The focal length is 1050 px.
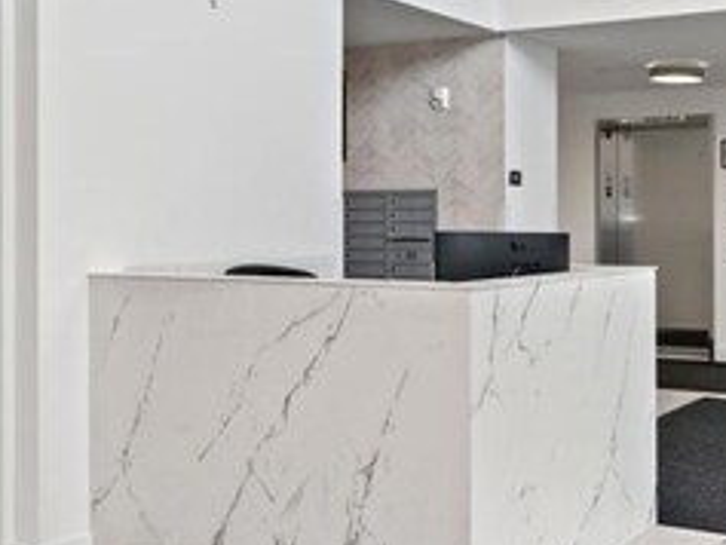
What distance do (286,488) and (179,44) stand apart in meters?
1.94

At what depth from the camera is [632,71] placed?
8149mm

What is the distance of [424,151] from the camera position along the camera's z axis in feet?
22.6

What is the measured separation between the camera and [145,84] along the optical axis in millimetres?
4349

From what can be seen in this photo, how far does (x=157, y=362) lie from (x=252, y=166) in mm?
1221

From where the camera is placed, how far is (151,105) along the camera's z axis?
438cm

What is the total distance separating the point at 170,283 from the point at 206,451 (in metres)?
0.60

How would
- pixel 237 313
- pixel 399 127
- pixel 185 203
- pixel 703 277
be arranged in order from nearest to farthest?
pixel 237 313, pixel 185 203, pixel 399 127, pixel 703 277

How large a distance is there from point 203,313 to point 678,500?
230 centimetres

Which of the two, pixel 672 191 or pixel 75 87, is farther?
pixel 672 191

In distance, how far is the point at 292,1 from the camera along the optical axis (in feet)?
16.5

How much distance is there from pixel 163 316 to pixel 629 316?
1.73 m

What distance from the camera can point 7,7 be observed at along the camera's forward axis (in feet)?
13.3

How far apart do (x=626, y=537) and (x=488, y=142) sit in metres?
3.19

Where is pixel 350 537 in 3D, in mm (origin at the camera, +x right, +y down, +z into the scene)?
(-23, 830, 3373)

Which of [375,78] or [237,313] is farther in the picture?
[375,78]

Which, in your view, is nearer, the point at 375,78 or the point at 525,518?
the point at 525,518

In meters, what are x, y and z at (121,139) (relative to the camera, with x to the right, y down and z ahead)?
(-0.89, -0.51, 4.26)

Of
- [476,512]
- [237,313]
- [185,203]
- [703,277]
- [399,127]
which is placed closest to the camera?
[476,512]

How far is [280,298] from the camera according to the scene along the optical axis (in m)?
3.55

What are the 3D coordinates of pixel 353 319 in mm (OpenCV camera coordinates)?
(-15, 147, 3332)

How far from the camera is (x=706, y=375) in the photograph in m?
8.17

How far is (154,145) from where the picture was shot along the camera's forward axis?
439 centimetres
